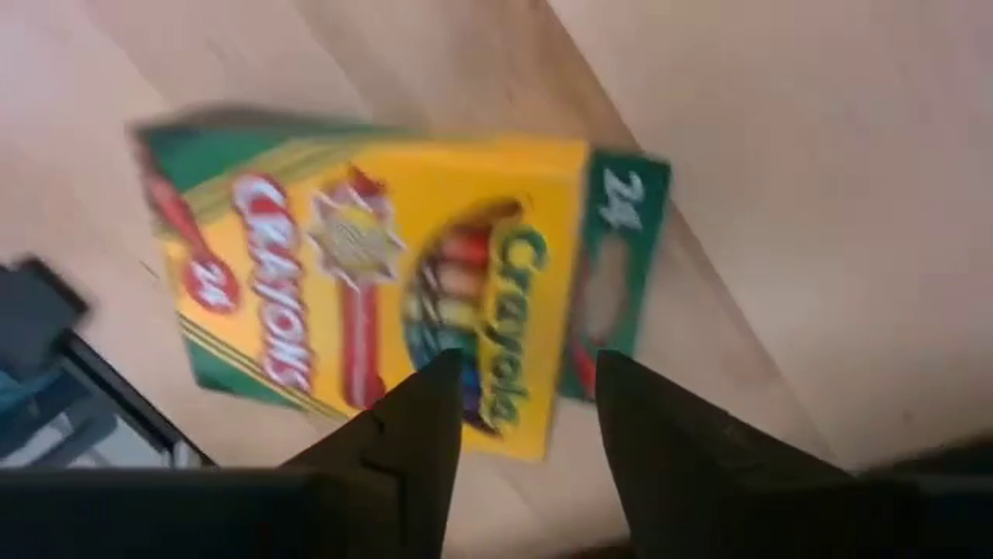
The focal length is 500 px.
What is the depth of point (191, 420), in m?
0.192
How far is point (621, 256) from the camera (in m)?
0.123
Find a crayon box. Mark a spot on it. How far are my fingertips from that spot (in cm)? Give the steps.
Where the fingertips would meet: at (540, 369), depth ~ 10.9 cm
Crayon box: at (388, 288), depth ~ 10.9 cm
Forward = object depth - fingertip depth = 10.9 - 10.9 = 0.0 cm
Right of the fingertips ~ -3.3 cm
Down from the fingertips ~ -1.7 cm
Total distance = sqrt(forward**2 + right**2 + down**2) = sqrt(0.0**2 + (-3.3)**2 + (-1.7)**2) = 3.7 cm
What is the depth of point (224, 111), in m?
0.129
